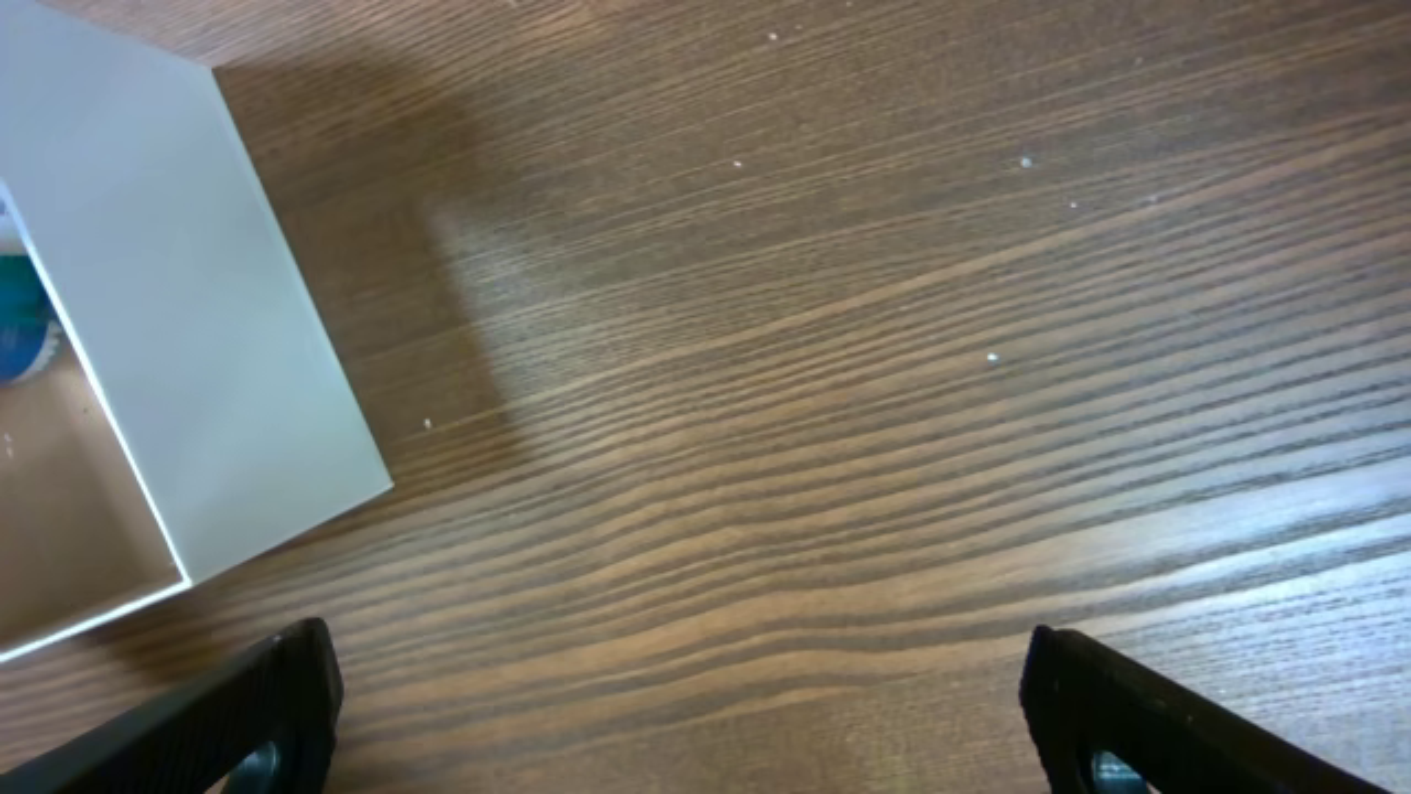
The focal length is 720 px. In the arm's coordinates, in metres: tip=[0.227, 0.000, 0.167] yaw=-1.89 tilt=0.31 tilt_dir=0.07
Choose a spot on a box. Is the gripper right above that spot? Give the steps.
Box: pixel (188, 448)
Going straight down, the gripper lands at: (758, 422)
Offset right in the image: about -0.167 m
Offset up in the image: about 0.002 m
Image right, in the arm's axes = (cos(yaw), sin(yaw)) = (cos(-1.89), sin(-1.89)) = (-0.314, -0.949)
Image up, in the arm's axes = (-sin(yaw), cos(yaw)) = (0.949, -0.314)
Move = offset right * image right + offset up * image up = -0.167 * (-0.314, -0.949) + 0.002 * (0.949, -0.314) = (0.054, 0.158) m
Goal = tip + move = (0.227, 0.000) + (0.054, 0.158) = (0.281, 0.158) m
Distance to move = sqrt(0.054^2 + 0.158^2) = 0.167 m
Lined up (within 0.02 m)? 0.167 >= 0.02, so no
